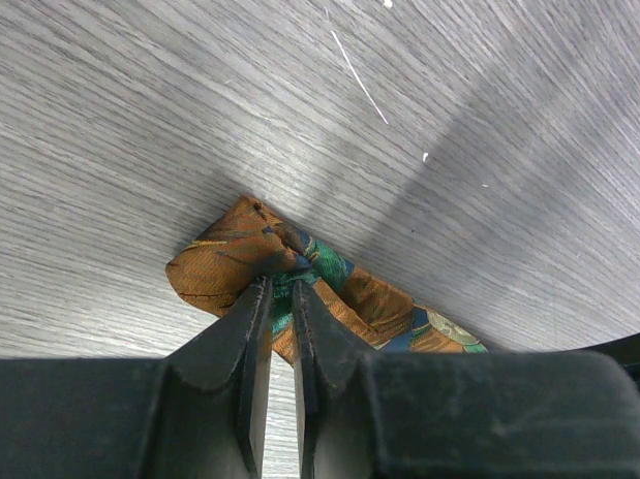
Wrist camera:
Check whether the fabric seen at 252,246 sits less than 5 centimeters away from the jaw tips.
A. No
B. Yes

B.

